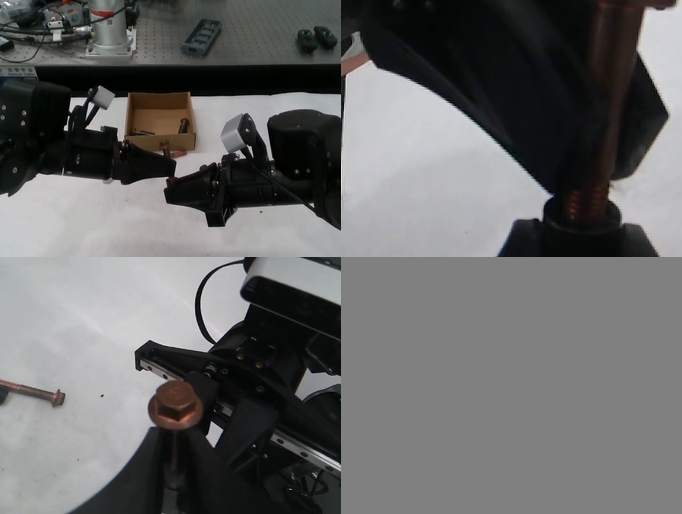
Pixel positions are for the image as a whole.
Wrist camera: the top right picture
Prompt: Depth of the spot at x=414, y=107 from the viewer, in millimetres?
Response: 508

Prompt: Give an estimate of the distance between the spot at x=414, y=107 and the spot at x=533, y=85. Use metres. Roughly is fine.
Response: 0.43

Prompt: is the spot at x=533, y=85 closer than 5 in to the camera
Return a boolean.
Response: True

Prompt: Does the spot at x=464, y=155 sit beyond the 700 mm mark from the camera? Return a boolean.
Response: False

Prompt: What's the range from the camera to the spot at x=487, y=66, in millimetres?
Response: 107

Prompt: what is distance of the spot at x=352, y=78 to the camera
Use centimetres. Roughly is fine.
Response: 63

